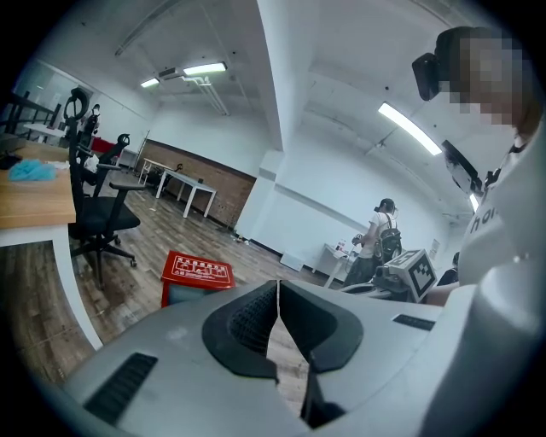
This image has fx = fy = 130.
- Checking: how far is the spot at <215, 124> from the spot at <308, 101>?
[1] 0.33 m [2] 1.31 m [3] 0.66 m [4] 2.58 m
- 4
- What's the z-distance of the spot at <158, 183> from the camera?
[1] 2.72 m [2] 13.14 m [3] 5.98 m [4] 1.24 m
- 1
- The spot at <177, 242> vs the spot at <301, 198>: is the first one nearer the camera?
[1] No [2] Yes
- 2
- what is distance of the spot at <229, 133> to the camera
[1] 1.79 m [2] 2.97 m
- 2
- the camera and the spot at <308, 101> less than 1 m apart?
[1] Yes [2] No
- 2
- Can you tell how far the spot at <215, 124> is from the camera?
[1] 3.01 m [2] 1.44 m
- 1
